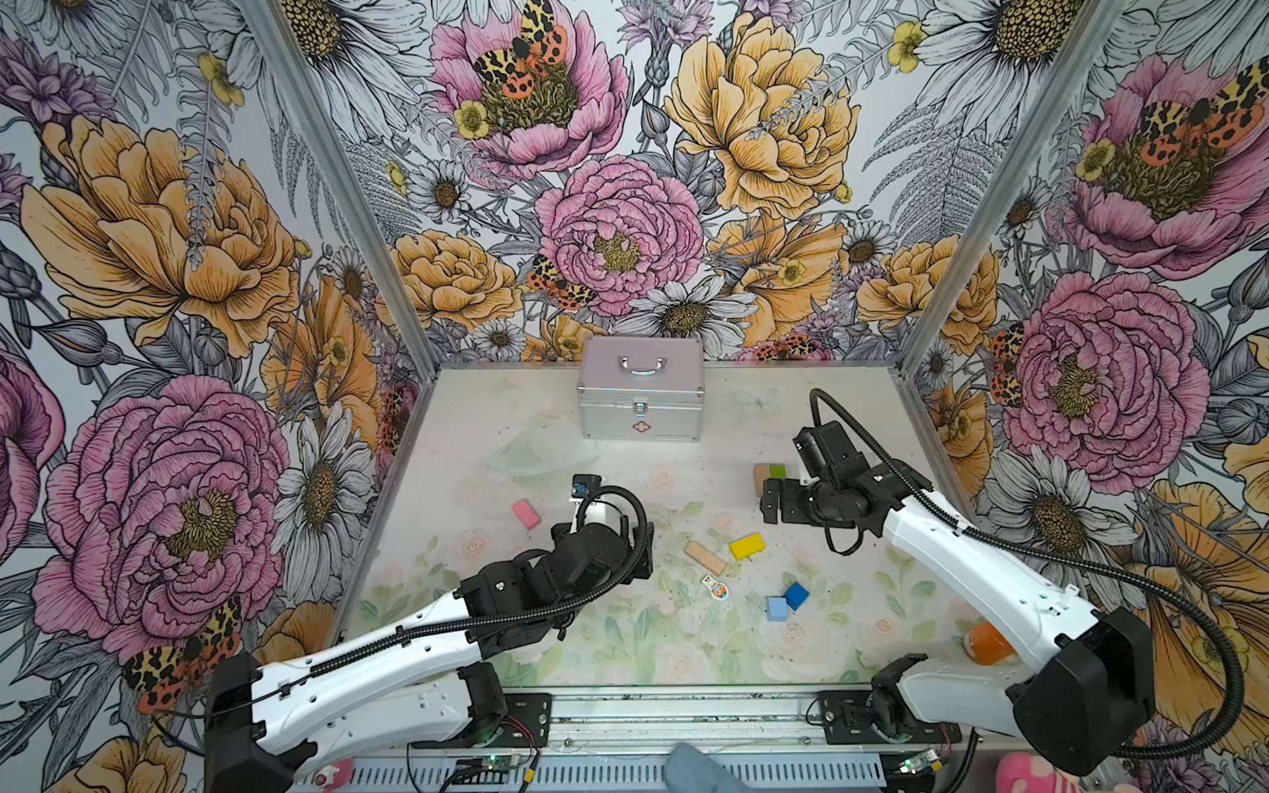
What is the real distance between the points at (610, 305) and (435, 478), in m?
0.530
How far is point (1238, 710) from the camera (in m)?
0.401
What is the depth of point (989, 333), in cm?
99.2
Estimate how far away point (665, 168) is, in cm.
91.7
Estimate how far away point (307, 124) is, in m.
0.820
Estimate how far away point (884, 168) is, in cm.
91.4
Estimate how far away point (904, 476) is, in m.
0.569
